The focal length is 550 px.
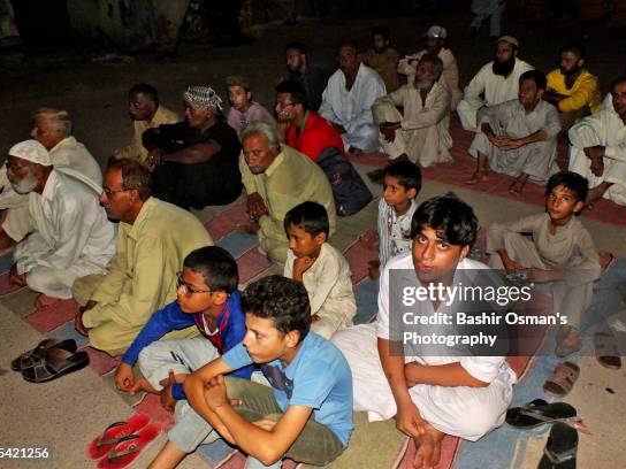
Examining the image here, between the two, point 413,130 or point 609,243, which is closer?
point 609,243

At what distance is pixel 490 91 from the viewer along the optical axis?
6.23 m

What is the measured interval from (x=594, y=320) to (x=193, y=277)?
273cm

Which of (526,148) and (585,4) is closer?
(526,148)

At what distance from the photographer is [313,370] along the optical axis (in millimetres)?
2280

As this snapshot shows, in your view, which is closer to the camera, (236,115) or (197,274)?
(197,274)

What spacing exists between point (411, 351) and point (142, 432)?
5.05ft

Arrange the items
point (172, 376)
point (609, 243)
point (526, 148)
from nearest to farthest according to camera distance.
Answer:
point (172, 376)
point (609, 243)
point (526, 148)

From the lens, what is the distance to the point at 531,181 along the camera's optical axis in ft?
18.1

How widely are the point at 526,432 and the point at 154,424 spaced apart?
2.03 m

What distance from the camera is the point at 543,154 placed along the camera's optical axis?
17.2 ft

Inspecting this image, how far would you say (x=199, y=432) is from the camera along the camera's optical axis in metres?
2.59

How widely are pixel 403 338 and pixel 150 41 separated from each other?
10.9m

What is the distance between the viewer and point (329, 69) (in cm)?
691

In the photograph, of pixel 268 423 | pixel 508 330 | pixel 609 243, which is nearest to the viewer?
pixel 268 423

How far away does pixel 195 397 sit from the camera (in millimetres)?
2395

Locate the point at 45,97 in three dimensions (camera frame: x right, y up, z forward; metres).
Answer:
(-4.30, 2.21, 8.98)

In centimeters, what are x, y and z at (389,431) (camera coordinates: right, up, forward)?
(42, -107, 300)

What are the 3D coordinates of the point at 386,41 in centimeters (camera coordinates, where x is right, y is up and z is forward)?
(96, 252, 720)

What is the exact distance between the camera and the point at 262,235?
4507 mm

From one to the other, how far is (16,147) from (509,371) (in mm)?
3472

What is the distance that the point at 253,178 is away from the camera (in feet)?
15.3

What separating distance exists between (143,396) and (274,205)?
1.71 metres
